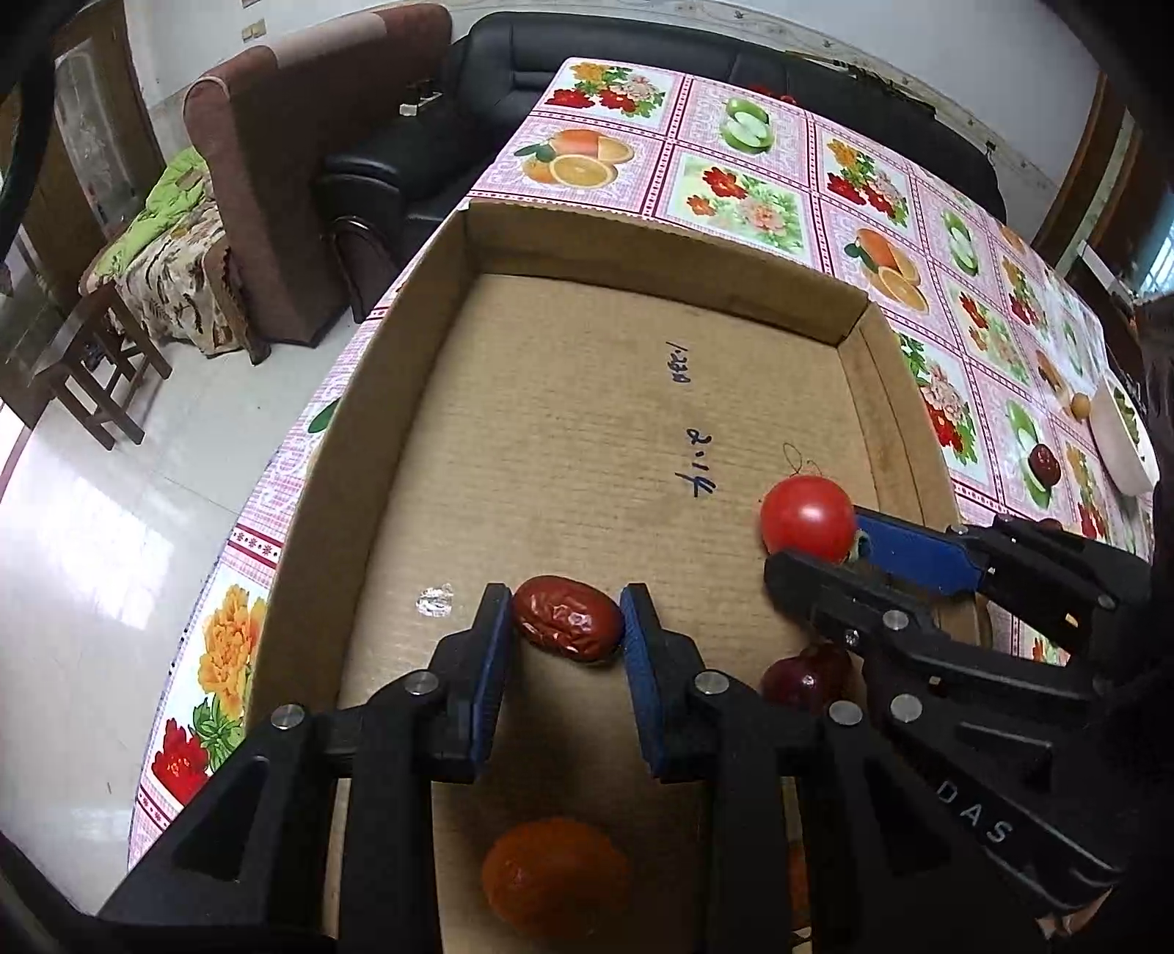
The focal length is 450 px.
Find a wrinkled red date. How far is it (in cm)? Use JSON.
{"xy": [566, 621], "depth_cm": 11.1}
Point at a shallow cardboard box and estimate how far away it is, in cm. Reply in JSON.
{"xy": [660, 243], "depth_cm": 17.7}
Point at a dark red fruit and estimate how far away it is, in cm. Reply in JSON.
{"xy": [803, 678], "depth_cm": 10.2}
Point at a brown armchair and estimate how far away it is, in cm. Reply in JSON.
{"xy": [293, 161], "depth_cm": 75.6}
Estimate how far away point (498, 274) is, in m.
0.200
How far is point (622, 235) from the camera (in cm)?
17.7
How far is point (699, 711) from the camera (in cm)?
7.4
